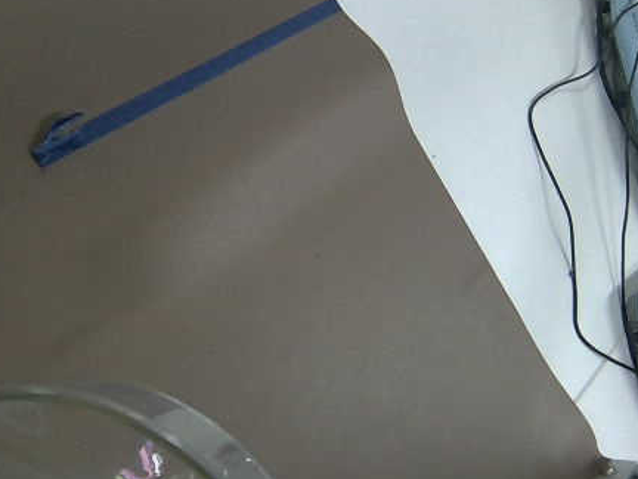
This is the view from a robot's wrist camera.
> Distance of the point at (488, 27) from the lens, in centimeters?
69.5 cm
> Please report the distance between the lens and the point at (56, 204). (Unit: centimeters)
31.5 cm
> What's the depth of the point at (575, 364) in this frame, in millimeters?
672 mm
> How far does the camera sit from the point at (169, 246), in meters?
0.343 m
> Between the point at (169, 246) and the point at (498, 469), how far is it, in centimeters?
26.0 cm
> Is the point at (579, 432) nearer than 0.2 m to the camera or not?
no
